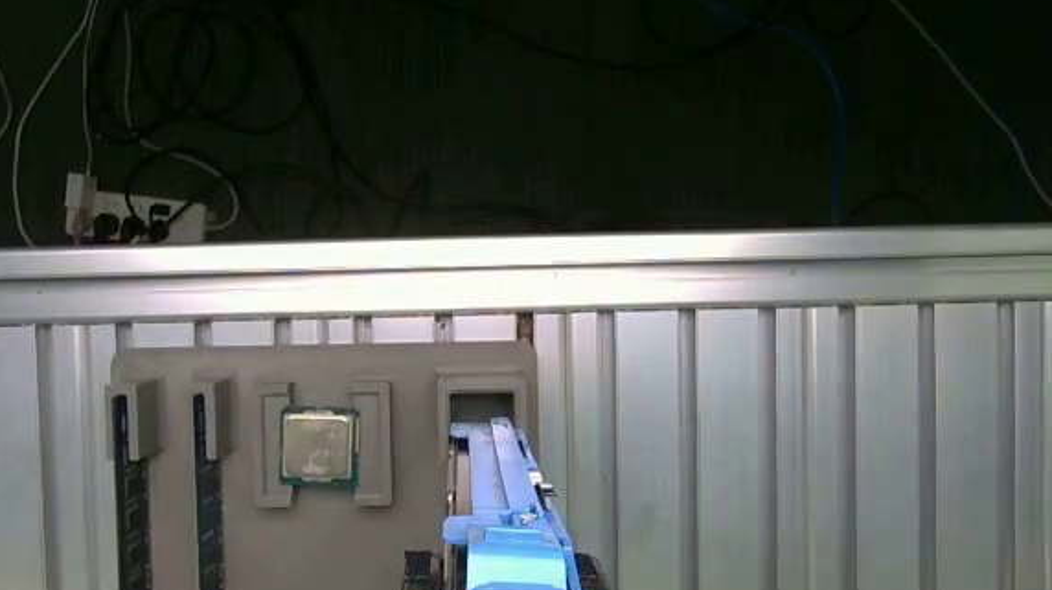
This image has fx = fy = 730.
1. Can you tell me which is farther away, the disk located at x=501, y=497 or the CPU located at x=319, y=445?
CPU
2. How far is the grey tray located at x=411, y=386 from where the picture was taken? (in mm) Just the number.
348
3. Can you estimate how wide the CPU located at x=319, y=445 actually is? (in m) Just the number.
0.036
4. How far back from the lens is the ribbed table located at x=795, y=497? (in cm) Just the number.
35.8
